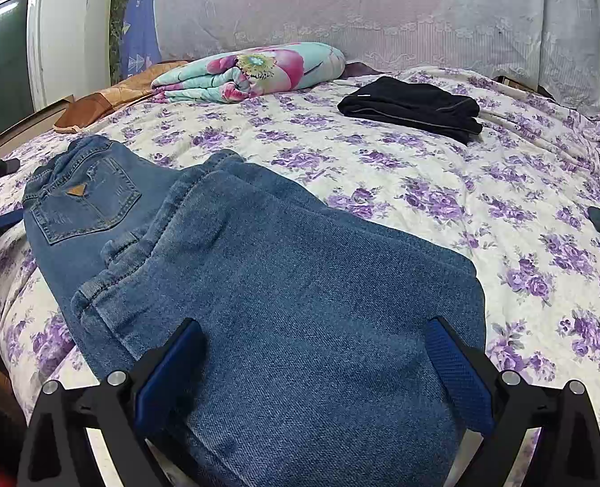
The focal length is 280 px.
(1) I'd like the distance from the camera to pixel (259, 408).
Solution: 8.5cm
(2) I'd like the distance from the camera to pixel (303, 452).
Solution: 7.1cm
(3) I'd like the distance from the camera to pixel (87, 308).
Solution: 10.4cm
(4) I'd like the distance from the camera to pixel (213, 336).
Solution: 10.7cm
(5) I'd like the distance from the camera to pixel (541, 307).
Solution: 13.0cm
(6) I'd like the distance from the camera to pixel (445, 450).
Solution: 6.7cm
